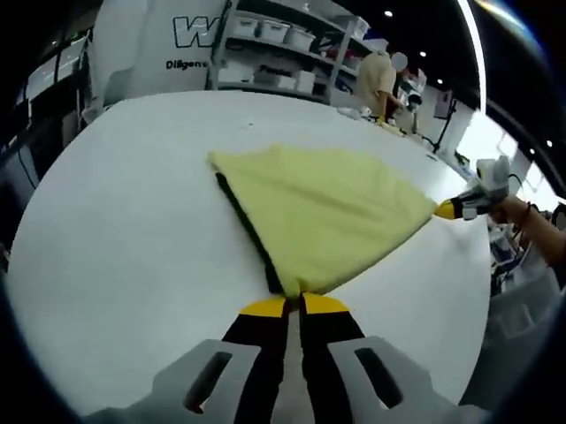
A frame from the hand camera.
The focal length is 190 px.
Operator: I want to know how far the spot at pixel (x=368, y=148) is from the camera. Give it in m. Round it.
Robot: It's 0.49 metres away.
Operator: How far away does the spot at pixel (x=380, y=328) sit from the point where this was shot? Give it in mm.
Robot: Close to 116 millimetres.
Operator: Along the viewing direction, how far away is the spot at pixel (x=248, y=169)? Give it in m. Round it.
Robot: Estimated at 0.23 metres.
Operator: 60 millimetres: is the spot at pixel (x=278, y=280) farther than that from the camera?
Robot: yes
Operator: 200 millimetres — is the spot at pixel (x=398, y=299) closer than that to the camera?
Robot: yes
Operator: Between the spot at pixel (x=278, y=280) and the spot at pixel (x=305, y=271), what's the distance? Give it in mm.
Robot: That's roughly 22 millimetres.
